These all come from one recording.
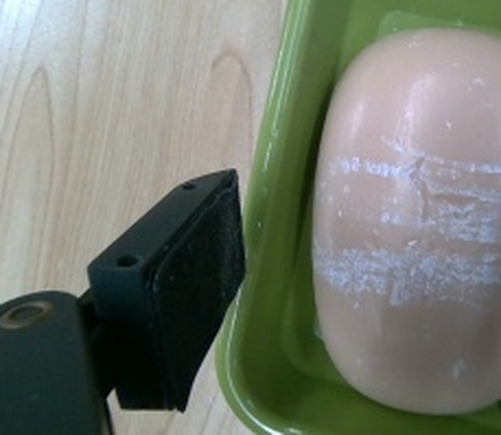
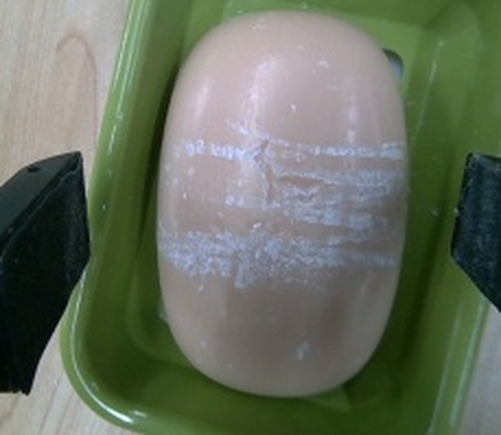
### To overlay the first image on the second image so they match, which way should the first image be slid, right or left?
left

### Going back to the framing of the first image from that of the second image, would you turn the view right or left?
left

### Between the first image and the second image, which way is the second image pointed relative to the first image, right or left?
right

